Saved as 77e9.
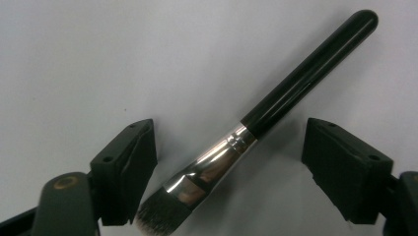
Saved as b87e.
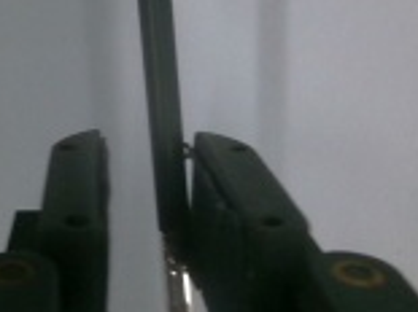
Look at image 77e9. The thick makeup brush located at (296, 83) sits 3.3 in from the camera.
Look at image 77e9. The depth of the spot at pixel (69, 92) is 4.0 in.
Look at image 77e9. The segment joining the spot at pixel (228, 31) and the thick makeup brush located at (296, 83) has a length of 1.6 in.
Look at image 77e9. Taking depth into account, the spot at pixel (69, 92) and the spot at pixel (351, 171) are 4.7 in apart.
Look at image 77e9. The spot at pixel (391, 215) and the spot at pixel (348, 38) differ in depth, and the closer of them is the spot at pixel (391, 215).
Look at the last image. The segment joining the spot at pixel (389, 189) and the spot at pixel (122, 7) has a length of 3.1 in.
